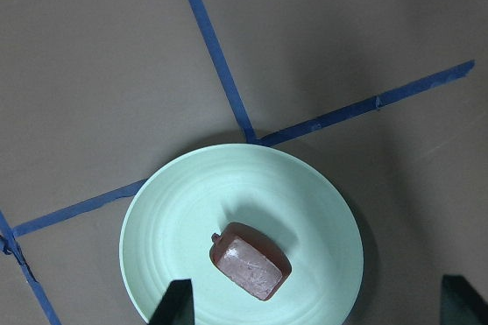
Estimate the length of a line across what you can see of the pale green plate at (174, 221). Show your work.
Actual size: about 19.7 cm
Opposite edges: (119, 247), (362, 247)
Apparent size = 362 - 119 = 243 px
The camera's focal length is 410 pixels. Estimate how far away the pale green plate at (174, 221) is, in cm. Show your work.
Depth = focal length * actual size / apparent size = 410 * 19.7 / 243 = 33.2 cm
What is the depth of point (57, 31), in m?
0.325
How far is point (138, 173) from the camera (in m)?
0.347
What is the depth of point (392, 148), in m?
0.332
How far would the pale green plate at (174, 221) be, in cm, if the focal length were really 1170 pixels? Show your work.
Depth = focal length * actual size / apparent size = 1170 * 19.7 / 243 = 94.9 cm
